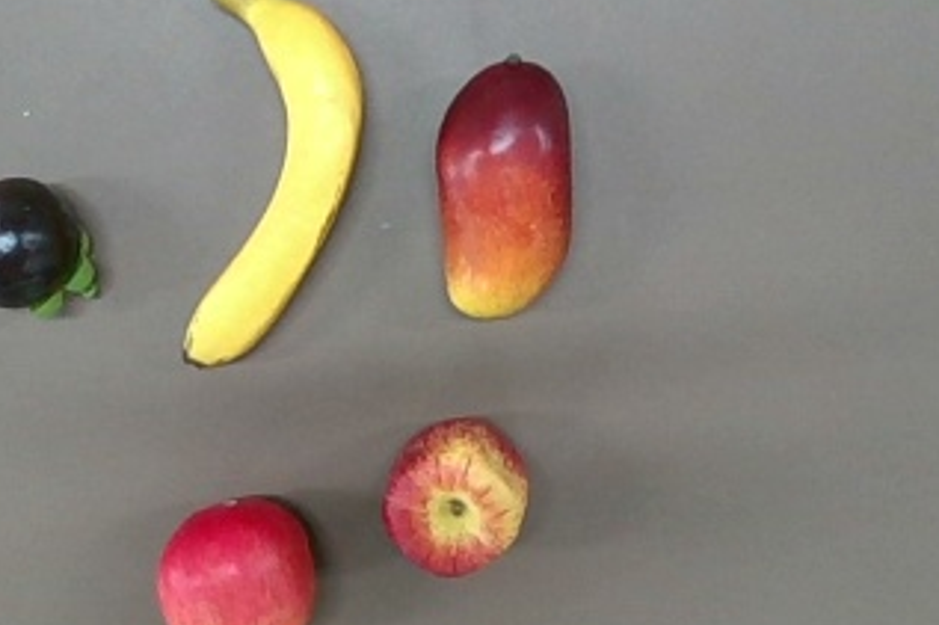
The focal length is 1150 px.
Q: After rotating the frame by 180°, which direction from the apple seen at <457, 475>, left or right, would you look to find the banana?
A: right
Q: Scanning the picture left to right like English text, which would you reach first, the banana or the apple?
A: the banana
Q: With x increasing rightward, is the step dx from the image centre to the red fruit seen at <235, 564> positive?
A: no
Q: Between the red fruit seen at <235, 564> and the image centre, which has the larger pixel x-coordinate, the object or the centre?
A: the centre
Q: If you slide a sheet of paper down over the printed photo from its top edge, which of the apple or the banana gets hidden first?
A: the banana
